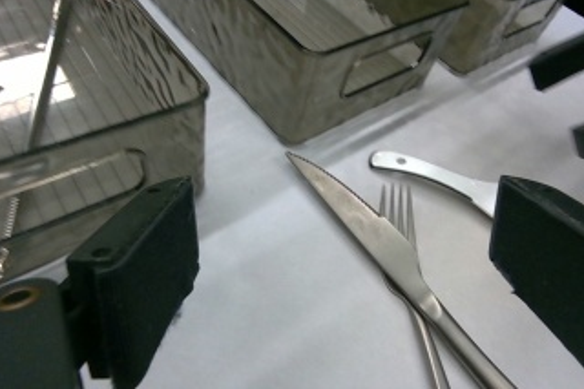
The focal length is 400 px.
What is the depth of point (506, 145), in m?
0.31
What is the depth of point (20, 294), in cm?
6.2
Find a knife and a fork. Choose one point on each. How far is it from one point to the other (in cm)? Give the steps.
Knife: pixel (382, 240), depth ~ 22.6 cm
Fork: pixel (400, 218), depth ~ 24.7 cm
Difference in the image plane ~ 1.8 cm
Depth difference = 24.7 - 22.6 = 2.1 cm
Straight-line distance = sqrt(difference in the image plane**2 + depth difference**2) = sqrt(1.8**2 + 2.1**2) = 2.8 cm
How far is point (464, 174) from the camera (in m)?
0.28
